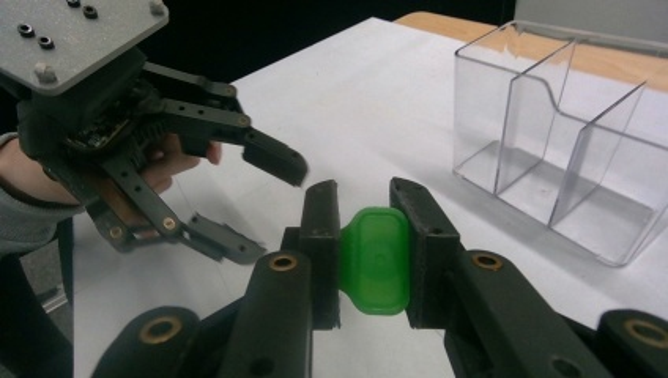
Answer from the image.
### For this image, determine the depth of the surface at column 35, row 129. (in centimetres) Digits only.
15.4

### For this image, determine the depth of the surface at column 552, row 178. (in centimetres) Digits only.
20.1

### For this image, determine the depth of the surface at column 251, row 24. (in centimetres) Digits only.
86.5

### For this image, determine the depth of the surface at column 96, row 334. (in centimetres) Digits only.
23.9

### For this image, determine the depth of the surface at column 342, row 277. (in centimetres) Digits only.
8.5

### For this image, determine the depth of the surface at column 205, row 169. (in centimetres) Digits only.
36.0

